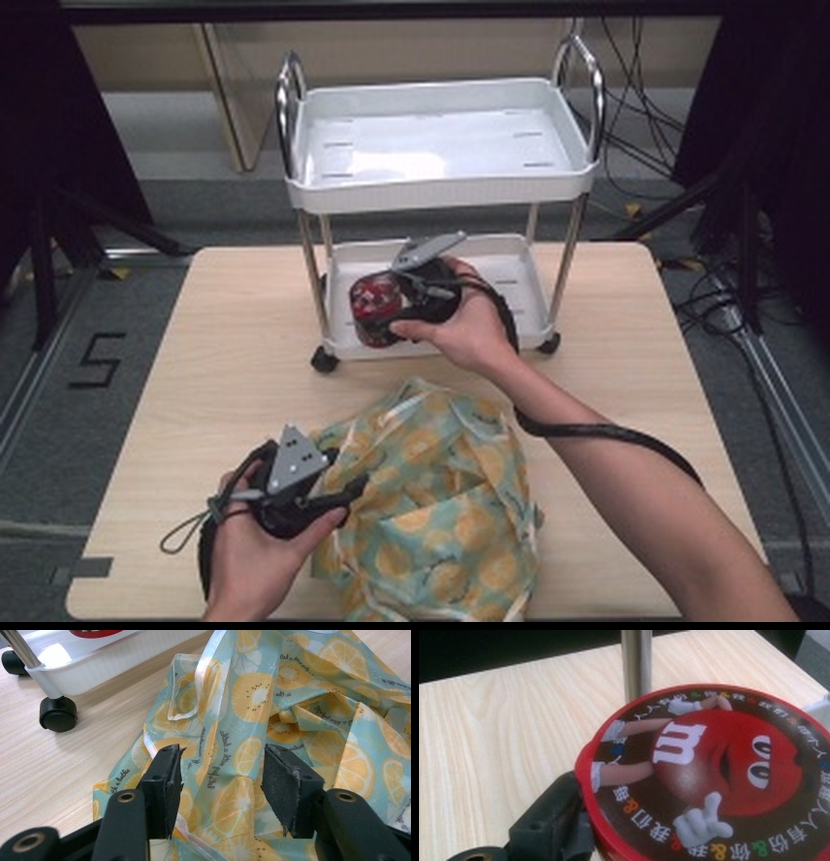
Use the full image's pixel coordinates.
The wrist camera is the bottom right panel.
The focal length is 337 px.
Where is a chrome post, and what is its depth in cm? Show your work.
Position in the image: (634, 635)
Edge pixels: (621, 639), (651, 639)
Size in the image = 651 - 621 = 30 px
Physical size ≈ 1.1 cm
Distance = focal length * physical size / size in the image = 337 * 1.1 / 30 = 12.4 cm
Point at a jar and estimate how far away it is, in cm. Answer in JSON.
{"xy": [717, 811], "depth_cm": 7.3}
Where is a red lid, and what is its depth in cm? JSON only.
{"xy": [720, 787], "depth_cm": 7.8}
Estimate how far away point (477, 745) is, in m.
0.30
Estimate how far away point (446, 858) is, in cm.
23.4
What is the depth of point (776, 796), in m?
0.08
